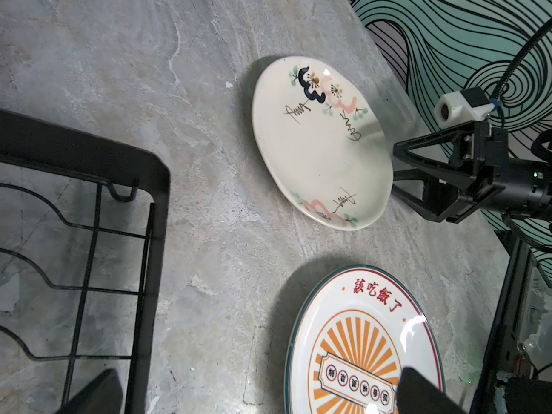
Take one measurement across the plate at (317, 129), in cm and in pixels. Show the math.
Actual size ≈ 19.9 cm
Edges: (276, 60), (367, 225)
Size in the image = √((367 - 276)² + (225 - 60)²) = 188 px
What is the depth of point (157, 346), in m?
0.205
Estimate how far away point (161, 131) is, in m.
0.249
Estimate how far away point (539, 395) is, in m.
0.327
